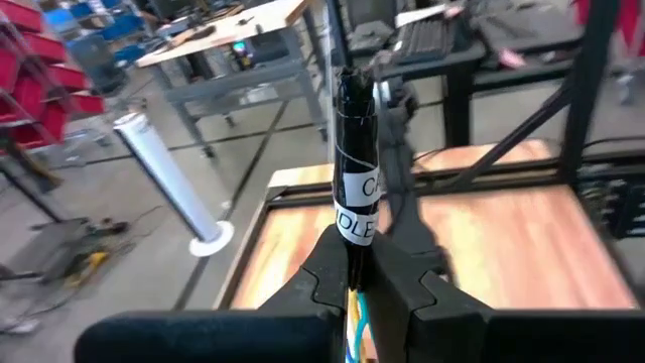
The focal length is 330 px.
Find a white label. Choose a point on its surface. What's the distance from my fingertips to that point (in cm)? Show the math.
Where the fingertips would meet: at (355, 241), depth ≈ 11.0 cm
White label: at (355, 225), depth ≈ 8.7 cm
Forward = object depth − fingertip depth = 8.7 − 11.0 = -2.3 cm
Right of the fingertips ≈ -0.2 cm
Down from the fingertips ≈ -0.8 cm
Straight-line distance = √(forward² + right² + down²) = √((-2.3)² + (-0.2)² + (-0.8)²) = 2.4 cm
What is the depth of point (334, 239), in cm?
9.3
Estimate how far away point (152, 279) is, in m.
2.130
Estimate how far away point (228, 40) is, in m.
2.299
